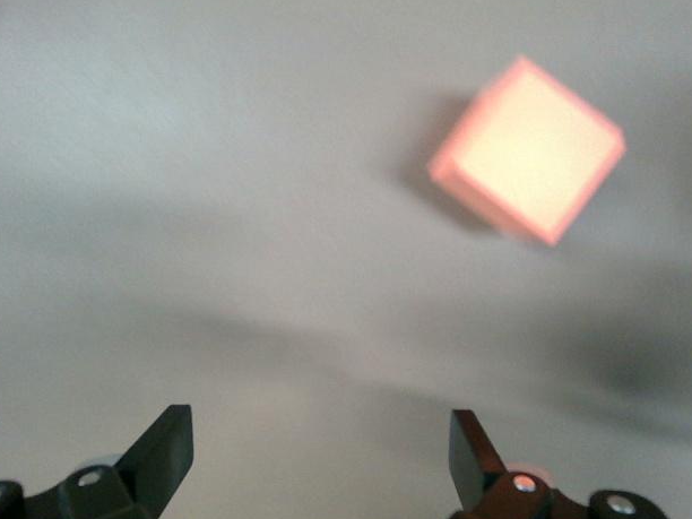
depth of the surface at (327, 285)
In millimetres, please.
271 mm
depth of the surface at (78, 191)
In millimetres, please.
264 mm
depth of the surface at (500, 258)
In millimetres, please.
270 mm
